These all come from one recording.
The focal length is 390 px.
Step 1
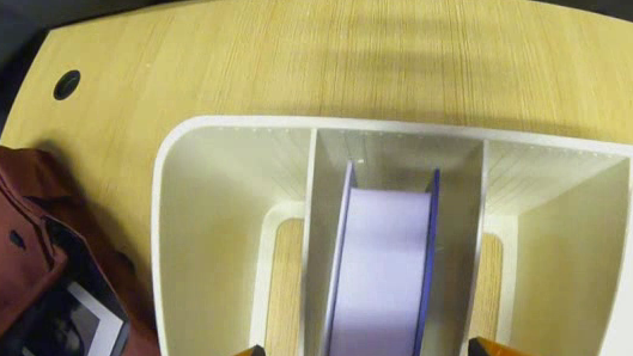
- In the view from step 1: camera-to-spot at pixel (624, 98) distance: 0.326 metres
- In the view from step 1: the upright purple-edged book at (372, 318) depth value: 0.104 metres
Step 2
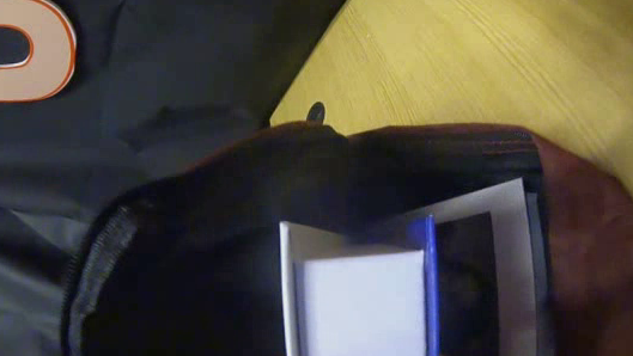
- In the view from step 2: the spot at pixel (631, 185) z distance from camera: 0.185 metres
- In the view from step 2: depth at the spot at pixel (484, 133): 0.229 metres
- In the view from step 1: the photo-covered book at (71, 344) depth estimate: 0.321 metres
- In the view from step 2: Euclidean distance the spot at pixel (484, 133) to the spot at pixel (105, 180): 0.733 metres
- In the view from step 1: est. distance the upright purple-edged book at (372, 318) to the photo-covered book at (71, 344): 0.393 metres
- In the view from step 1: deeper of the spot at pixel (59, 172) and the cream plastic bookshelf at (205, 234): The spot at pixel (59, 172)
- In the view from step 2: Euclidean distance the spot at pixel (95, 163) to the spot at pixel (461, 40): 0.694 metres
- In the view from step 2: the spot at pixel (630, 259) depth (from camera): 0.155 metres
